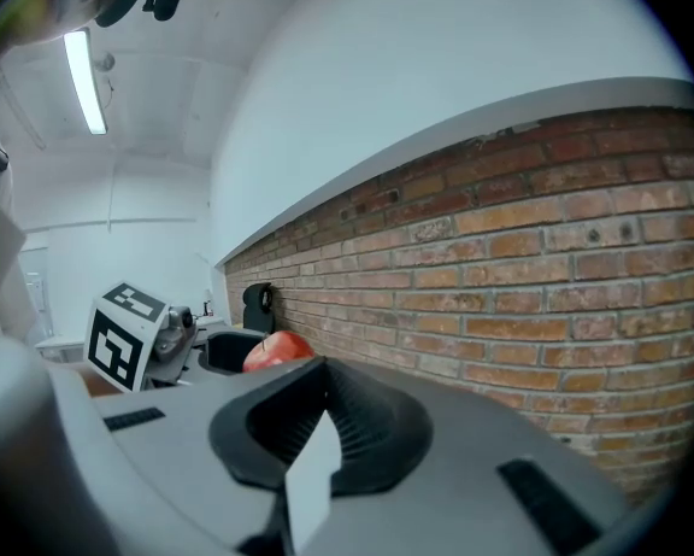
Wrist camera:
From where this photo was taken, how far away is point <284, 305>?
94.3 centimeters
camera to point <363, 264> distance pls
56.6 centimeters
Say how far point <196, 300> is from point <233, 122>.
198.7 centimeters
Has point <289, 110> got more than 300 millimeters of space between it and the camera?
yes
